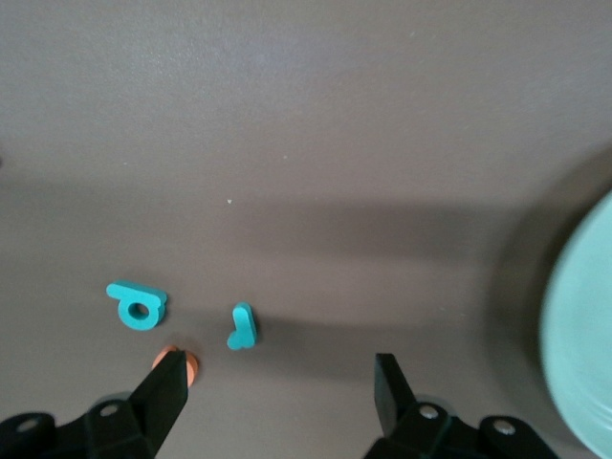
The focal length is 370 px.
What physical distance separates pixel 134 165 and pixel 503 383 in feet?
0.81

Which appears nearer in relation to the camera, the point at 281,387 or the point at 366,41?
the point at 366,41

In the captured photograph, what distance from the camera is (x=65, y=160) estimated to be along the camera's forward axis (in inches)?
7.86

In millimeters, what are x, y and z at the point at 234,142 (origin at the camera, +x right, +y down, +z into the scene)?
(-39, -46, 195)

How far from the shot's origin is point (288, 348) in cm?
22.0

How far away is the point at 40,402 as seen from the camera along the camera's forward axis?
23.4 cm

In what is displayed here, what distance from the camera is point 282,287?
0.693ft

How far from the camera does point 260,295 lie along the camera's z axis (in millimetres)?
213

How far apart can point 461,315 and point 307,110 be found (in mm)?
142

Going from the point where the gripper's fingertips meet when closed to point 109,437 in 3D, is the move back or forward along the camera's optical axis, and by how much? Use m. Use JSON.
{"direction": "back", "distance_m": 0.066}

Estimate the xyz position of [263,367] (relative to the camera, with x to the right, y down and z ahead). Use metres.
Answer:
(-0.027, 0.083, 0.223)

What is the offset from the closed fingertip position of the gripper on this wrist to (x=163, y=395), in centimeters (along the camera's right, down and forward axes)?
(-4.0, -0.3, -3.6)

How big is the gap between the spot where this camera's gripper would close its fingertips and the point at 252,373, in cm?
7.0

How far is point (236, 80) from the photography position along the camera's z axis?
0.19 meters

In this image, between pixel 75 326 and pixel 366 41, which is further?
pixel 75 326

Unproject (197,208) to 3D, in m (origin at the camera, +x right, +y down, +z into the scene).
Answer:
(-0.061, -0.012, 0.203)

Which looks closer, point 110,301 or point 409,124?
point 409,124

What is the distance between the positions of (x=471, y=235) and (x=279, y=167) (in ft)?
0.36

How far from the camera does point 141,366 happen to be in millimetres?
226

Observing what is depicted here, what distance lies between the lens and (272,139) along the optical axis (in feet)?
0.64

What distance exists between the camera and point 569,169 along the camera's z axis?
191mm

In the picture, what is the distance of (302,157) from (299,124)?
17mm

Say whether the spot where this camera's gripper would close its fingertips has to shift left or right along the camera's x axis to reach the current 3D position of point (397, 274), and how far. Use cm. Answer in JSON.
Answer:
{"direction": "right", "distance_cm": 6.1}

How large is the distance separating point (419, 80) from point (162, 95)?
0.432 feet

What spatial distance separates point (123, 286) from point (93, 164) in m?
0.07
